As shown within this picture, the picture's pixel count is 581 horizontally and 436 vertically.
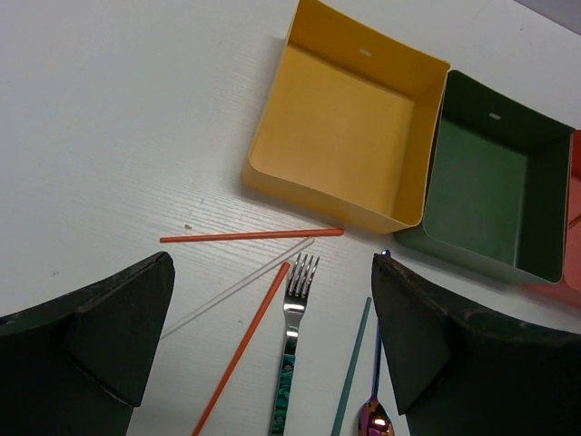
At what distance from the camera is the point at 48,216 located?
31.8cm

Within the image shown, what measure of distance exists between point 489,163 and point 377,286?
417 millimetres

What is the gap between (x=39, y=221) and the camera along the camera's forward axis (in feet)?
1.03

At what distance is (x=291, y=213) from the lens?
0.38m

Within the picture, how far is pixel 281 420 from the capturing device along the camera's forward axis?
329 mm

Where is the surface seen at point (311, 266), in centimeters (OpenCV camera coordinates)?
(3.0, 4.7, 37.4)

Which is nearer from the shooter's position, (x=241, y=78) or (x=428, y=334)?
(x=428, y=334)

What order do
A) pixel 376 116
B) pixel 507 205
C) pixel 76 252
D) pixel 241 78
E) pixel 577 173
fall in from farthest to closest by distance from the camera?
1. pixel 577 173
2. pixel 507 205
3. pixel 376 116
4. pixel 241 78
5. pixel 76 252

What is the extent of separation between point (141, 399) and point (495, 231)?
458mm

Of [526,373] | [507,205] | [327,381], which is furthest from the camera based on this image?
[507,205]

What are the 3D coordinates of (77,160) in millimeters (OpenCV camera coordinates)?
(-194, -58, 334)

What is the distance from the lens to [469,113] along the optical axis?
0.45 m

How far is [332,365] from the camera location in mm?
359

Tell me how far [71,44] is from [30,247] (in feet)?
0.67

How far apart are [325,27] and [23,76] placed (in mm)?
307

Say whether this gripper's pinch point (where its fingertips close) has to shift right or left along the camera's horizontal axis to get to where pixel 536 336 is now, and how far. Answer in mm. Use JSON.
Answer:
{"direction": "right", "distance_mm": 50}

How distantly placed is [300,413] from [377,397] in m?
0.08

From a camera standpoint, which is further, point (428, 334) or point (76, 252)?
point (76, 252)

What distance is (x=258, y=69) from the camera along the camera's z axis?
1.324ft

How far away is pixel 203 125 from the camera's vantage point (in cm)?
37.3

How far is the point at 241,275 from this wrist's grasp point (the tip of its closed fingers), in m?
0.21

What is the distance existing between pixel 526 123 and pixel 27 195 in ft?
1.81

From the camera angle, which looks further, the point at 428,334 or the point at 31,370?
the point at 428,334

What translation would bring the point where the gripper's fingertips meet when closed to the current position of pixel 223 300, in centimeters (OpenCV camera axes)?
(-5.2, 5.9, 19.4)

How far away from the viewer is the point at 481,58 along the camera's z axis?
50.3 cm

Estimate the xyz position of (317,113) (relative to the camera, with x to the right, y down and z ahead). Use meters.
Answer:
(0.039, -0.124, 0.412)

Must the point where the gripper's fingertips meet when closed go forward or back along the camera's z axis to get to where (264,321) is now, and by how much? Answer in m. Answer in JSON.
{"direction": "forward", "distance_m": 0.201}
